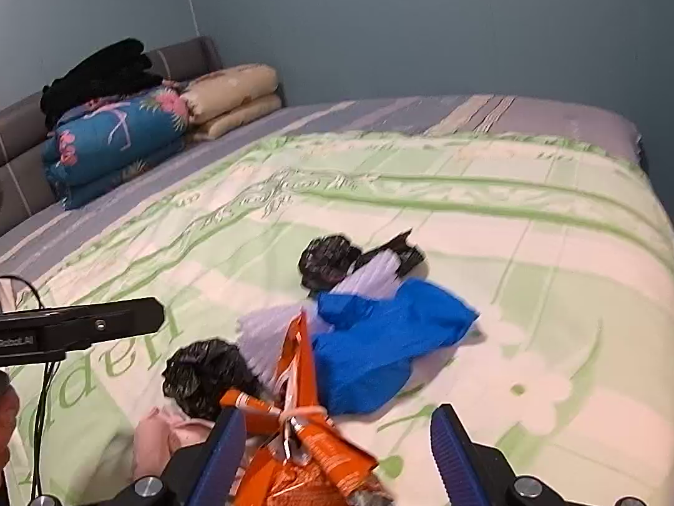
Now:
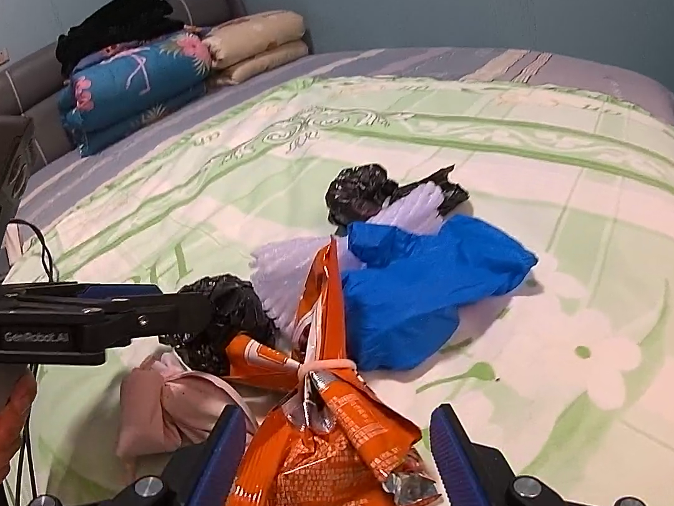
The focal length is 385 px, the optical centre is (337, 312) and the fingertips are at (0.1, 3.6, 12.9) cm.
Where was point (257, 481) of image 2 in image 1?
[251, 502]
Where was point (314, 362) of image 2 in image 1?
[292, 409]
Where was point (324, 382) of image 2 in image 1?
[300, 425]
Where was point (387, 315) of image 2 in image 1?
[350, 370]
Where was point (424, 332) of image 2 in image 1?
[381, 382]
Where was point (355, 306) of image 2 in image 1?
[323, 364]
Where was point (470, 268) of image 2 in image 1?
[422, 325]
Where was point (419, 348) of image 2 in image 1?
[378, 395]
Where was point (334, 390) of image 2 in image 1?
[308, 430]
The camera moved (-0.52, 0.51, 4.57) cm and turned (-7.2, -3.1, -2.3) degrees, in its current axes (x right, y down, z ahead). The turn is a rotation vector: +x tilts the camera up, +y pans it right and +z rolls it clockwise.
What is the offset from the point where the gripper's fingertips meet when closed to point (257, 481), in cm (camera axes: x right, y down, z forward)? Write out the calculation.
In image 1: (251, 502)
Lens distortion: too large to triangulate
Depth ~ 13.5 cm
Right of the camera ~ -3.1 cm
Down from the camera ~ 6.5 cm
Offset = (right, down, depth) - fingertips = (-3.1, 6.5, 13.5) - (0.1, 3.6, 12.9) = (-3.2, 2.9, 0.6) cm
If I closed now, would that point be between the fingertips? no
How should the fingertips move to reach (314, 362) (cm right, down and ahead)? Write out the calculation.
In image 1: (292, 409)
Lens distortion: small
Without the rotation = (292, 409) rotated by (7.2, 3.1, 2.3) degrees = (311, 357)
Shift in y = 357 - 362 = -5 px, too small to triangulate
Depth ~ 16.4 cm
Right of the camera = (x - centre x) * depth / focal length = (314 - 337) * 16.4 / 385 = -1.0 cm
Down from the camera = (y - centre y) * depth / focal length = (362 - 312) * 16.4 / 385 = 2.1 cm
Offset = (right, down, depth) - fingertips = (-1.0, 2.1, 16.4) - (0.1, 3.6, 12.9) = (-1.1, -1.5, 3.5) cm
If I closed now, would that point be between the fingertips? no
